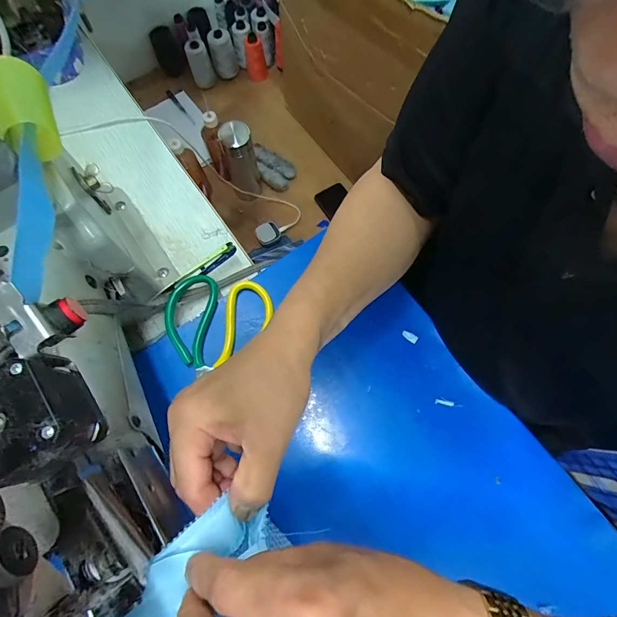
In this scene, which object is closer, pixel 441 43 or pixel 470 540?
pixel 441 43

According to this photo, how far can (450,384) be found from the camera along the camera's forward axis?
399 millimetres

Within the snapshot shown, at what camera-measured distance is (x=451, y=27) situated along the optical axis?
25.9 centimetres

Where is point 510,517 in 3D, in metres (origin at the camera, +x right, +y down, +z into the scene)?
(0.214, 0.221, 0.372)

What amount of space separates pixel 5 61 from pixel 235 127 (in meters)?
0.541

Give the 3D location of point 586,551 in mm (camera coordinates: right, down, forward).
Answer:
(279, 244, 353)

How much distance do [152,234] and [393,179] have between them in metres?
0.309

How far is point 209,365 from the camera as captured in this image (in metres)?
0.380

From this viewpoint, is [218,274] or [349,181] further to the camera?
[349,181]

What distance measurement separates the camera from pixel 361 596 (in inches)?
5.60

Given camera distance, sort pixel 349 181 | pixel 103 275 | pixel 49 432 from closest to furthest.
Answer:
pixel 49 432, pixel 103 275, pixel 349 181

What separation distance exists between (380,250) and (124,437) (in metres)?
0.240

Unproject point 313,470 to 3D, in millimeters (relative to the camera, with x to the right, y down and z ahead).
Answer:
(5, 168, 365)

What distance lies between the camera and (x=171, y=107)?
977 millimetres

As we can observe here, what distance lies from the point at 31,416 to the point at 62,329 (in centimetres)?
4.5

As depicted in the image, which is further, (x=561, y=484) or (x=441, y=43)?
(x=561, y=484)

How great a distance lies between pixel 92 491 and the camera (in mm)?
185

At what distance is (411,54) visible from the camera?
2.035ft

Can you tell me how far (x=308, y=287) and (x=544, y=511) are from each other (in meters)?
0.357

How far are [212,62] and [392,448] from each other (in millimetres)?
1060

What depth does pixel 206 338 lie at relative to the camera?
0.389 meters

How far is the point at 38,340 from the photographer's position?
16.0 cm

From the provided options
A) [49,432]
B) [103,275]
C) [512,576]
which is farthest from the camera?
[512,576]
